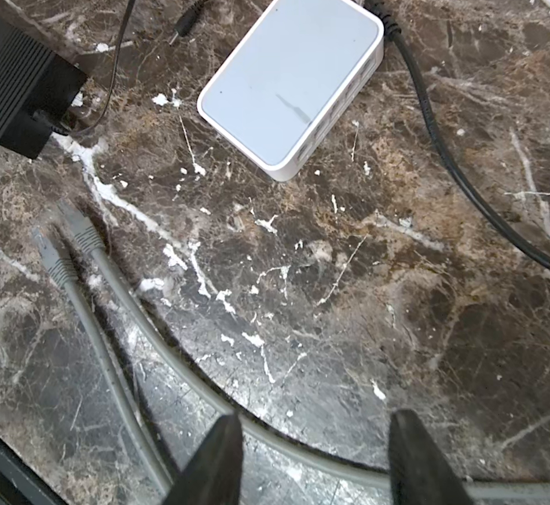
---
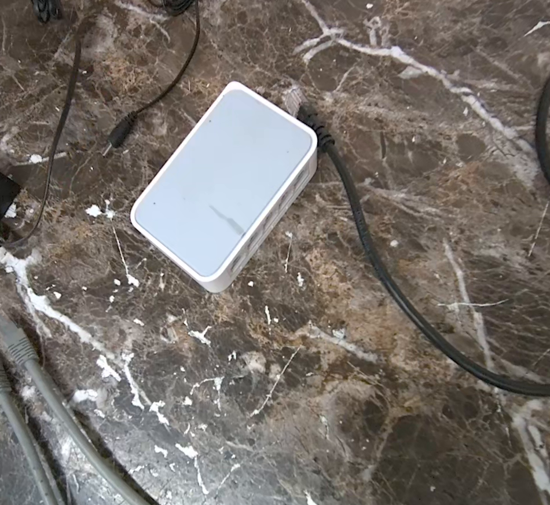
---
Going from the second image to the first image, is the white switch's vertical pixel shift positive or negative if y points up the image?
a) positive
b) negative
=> a
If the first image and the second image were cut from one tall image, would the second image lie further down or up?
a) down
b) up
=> b
